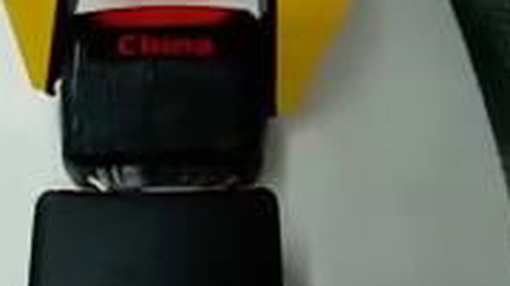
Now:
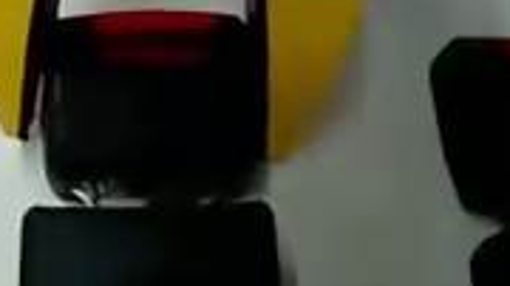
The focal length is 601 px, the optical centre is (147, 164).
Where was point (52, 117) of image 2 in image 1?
moved
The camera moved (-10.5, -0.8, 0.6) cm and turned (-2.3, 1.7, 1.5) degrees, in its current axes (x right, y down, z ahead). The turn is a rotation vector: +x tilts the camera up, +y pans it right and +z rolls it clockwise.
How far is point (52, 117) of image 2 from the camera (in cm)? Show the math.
Same point in image 1: it moved, so can't triangulate
Estimated depth ≈ 13.7 cm
